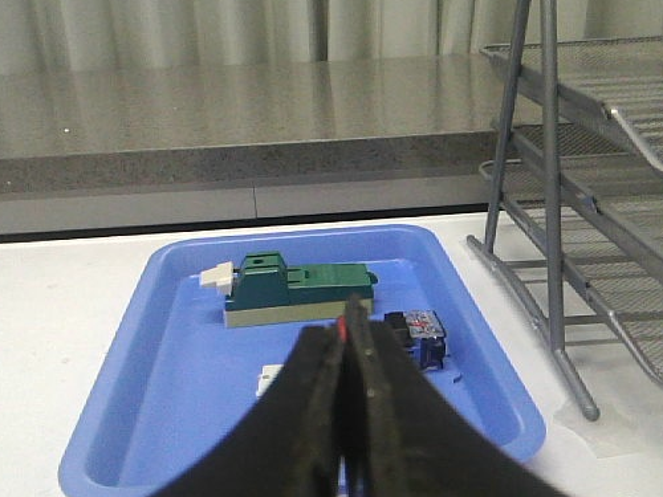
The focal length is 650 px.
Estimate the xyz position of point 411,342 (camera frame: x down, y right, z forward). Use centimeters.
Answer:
(6.5, 5.5, 45.0)

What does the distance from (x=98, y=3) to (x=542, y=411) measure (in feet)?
3.920

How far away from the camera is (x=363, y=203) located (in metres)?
0.741

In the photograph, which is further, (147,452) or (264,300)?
(264,300)

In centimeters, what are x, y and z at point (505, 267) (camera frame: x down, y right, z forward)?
(1.6, 15.2, 56.6)

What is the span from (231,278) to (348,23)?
91.9 centimetres

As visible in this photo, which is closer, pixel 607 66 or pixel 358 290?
pixel 358 290

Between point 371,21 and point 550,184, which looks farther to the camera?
point 371,21

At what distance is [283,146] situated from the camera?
0.700 metres

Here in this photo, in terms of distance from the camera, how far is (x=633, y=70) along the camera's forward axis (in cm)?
61.8

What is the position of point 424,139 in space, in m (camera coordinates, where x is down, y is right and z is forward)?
(-0.119, 0.102, 0.705)

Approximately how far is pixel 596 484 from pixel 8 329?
1.506ft

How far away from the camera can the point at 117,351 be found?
456 millimetres

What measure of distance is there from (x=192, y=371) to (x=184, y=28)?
3.275 feet

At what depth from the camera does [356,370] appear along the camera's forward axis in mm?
103

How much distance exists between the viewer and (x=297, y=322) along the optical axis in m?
0.531

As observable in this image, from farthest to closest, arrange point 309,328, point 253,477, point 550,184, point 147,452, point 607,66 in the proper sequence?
point 607,66
point 550,184
point 147,452
point 309,328
point 253,477

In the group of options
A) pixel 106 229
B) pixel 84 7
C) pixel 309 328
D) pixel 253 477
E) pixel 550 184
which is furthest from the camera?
pixel 84 7

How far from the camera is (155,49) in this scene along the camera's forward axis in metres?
1.279

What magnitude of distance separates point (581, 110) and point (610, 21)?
3.695 ft

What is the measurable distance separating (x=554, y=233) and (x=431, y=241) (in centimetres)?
17.1

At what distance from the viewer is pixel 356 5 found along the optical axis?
4.226ft

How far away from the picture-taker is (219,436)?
0.412 m
